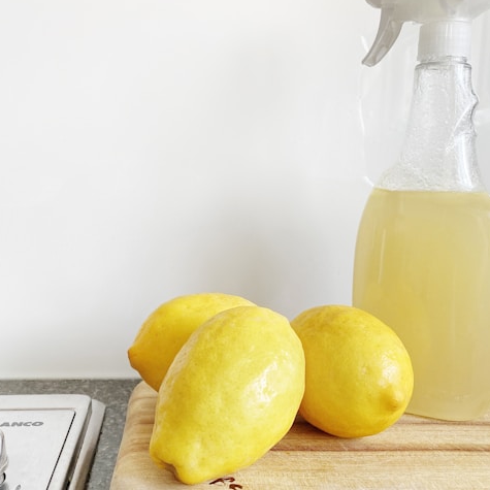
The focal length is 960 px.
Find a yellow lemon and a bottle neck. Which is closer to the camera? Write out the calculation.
Yellow lemon: pixel (228, 395), depth ≈ 50.0 cm
Bottle neck: pixel (438, 131), depth ≈ 61.3 cm
Comparison: 50.0 < 61.3
Closer: yellow lemon
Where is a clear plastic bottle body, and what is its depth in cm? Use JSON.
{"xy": [446, 256], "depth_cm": 58.3}
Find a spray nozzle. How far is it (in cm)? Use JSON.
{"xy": [432, 5], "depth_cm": 59.7}
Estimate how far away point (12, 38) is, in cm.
68.1
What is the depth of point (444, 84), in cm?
61.2
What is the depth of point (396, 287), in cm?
59.7
